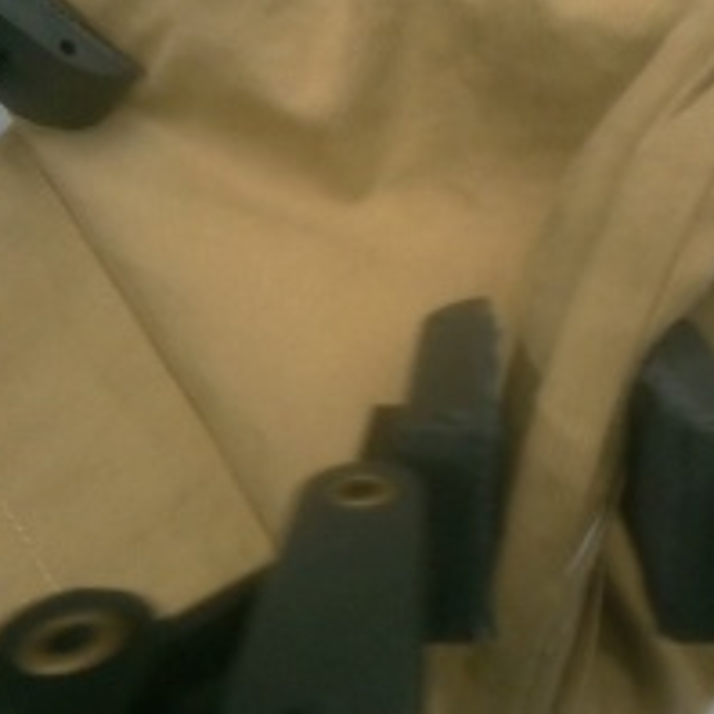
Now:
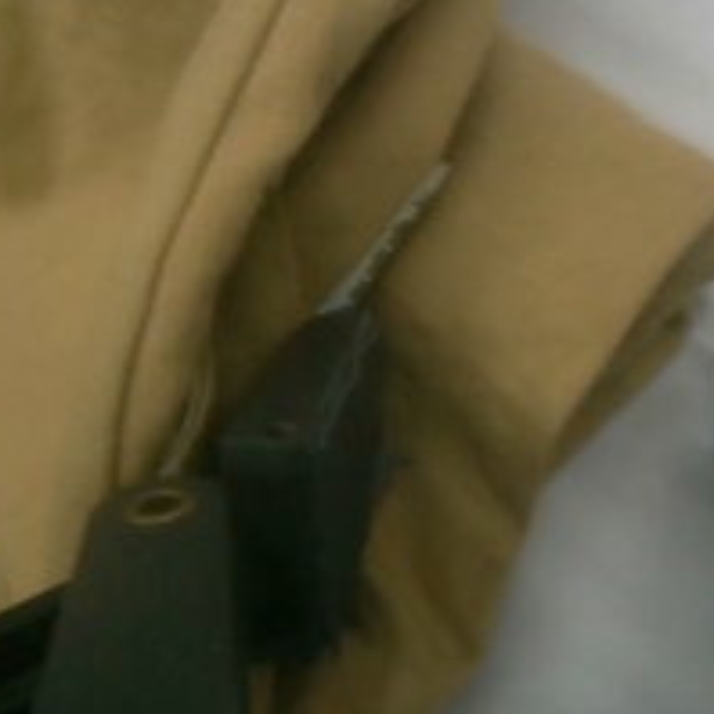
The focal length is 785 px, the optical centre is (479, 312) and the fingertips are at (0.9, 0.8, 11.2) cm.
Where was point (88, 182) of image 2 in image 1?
[409, 186]
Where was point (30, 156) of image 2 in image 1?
[365, 153]
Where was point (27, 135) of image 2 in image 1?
[369, 134]
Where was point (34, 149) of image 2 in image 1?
[370, 147]
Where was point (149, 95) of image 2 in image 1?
[496, 127]
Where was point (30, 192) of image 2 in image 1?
[354, 185]
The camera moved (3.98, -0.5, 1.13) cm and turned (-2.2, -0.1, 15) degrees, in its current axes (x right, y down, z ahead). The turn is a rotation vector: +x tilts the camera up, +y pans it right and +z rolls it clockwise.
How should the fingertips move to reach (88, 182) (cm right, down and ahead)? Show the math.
Match in image 1: (409, 186)
Lens distortion: small
Without the rotation = (409, 186) rotated by (2.2, 0.1, -15) degrees = (376, 178)
Disparity in x = 376 − 88 = 288 px
Pixels from centre = 376 − 479 = -103 px
Depth = (focal length × move right − pixels from centre × move ahead) ÷ disparity = (785 × 3.98 − (-103) × 1.13) ÷ 288 = (3124.3 − (-116.39)) ÷ 288 = 3240.69 ÷ 288 = 11.3 cm
Right of the camera = (x − centre x) × depth ÷ focal length = (88 − 479) × 11.3 ÷ 785 = -5.6 cm
Down from the camera = (y − centre y) × depth ÷ focal length = (182 − 312) × 11.3 ÷ 785 = -1.9 cm
From the fingertips = (right, down, depth) − fingertips = (-5.6, -1.9, 11.3) − (0.9, 0.8, 11.2) = (-6.5, -2.7, 0.1) cm
Between the fingers? no
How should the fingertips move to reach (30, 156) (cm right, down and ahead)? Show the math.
Match in image 1: (365, 153)
Lens distortion: small
Without the rotation = (365, 153) rotated by (2.2, 0.1, -15) degrees = (324, 157)
Disparity in x = 324 − 30 = 294 px
Pixels from centre = 324 − 479 = -155 px
Depth = (focal length × move right − pixels from centre × move ahead) ÷ disparity = (785 × 3.98 − (-155) × 1.13) ÷ 294 = (3124.3 − (-175.15)) ÷ 294 = 3299.45 ÷ 294 = 11.2 cm
Right of the camera = (x − centre x) × depth ÷ focal length = (30 − 479) × 11.2 ÷ 785 = -6.4 cm
Down from the camera = (y − centre y) × depth ÷ focal length = (156 − 312) × 11.2 ÷ 785 = -2.2 cm
From the fingertips = (right, down, depth) − fingertips = (-6.4, -2.2, 11.2) − (0.9, 0.8, 11.2) = (-7.3, -3.0, 0.0) cm
Between the fingers? no
